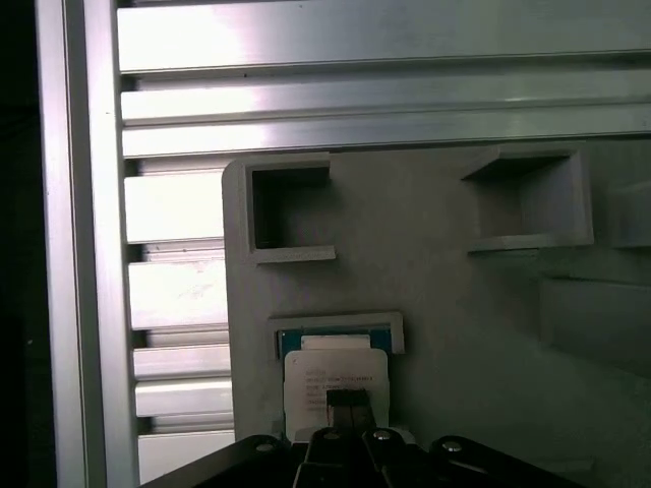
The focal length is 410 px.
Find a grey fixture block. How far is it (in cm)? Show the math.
Location: (530, 187)
Edge pixels: (476, 200), (589, 192)
Apparent size = √((589 - 476)² + (200 - 192)²) = 113 px
True size ≈ 4.7 cm
Depth = focal length · true size / apparent size = 410 · 4.7 / 113 = 17.1 cm
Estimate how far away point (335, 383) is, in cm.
16.4
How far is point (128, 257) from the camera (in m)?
0.188
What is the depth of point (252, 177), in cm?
14.6
